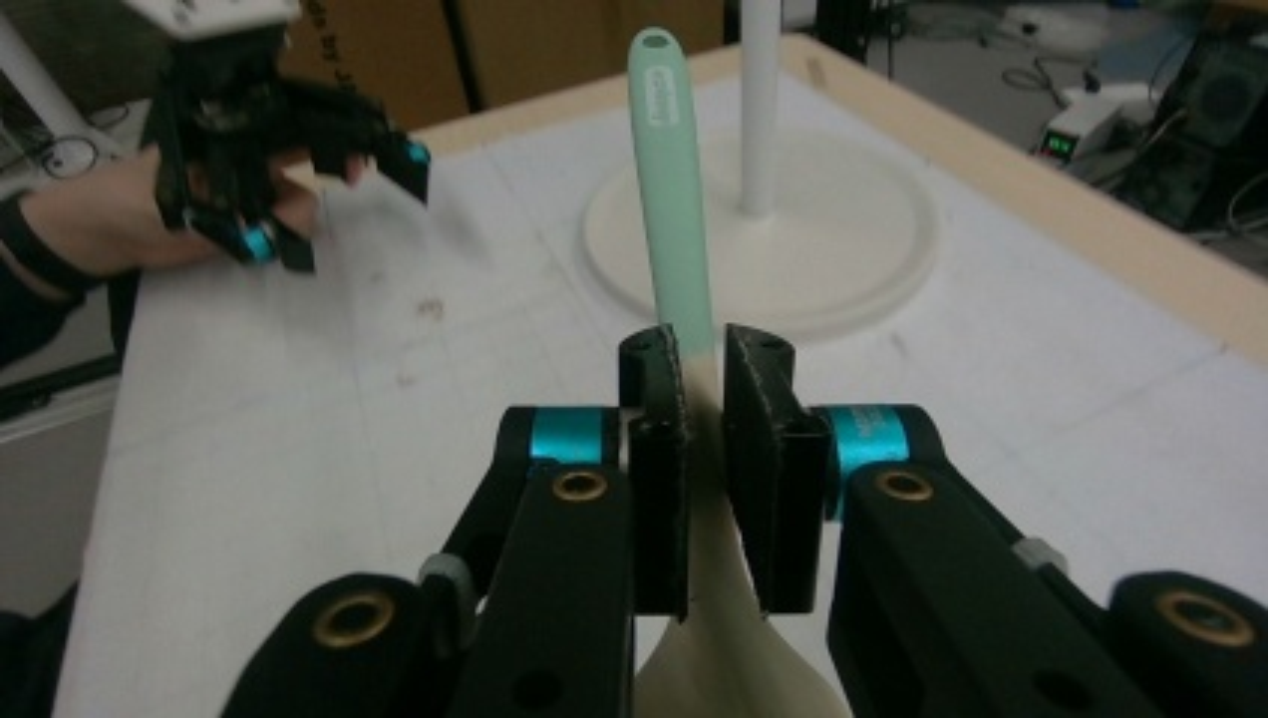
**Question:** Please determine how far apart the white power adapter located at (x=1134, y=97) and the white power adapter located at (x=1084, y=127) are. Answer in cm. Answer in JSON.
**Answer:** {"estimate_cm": 48.7}

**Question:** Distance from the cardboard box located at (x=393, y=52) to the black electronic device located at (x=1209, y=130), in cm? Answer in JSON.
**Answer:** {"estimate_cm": 179.4}

